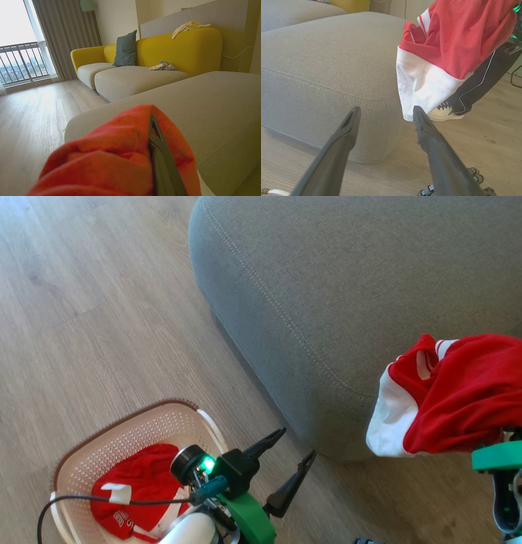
Along the viewing direction, how far away is the blue-grey cushion @ (125,49)? Answer: 170 cm
Along the viewing direction, how far away is pixel (253,114)? Answer: 39 cm
Along the viewing direction, how far away is pixel (255,45)? Answer: 100 cm
Along the viewing direction, how far away is pixel (65,76)? Answer: 341 cm
Along the viewing direction, how far away is pixel (224,130)? Answer: 35 cm
Along the viewing direction, how far away is pixel (41,21)? Answer: 292 cm
From where this photo was taken, how far away is pixel (98,16)? Answer: 325 cm
Looking at this photo, what's the depth of pixel (56,61)? Answer: 324 cm
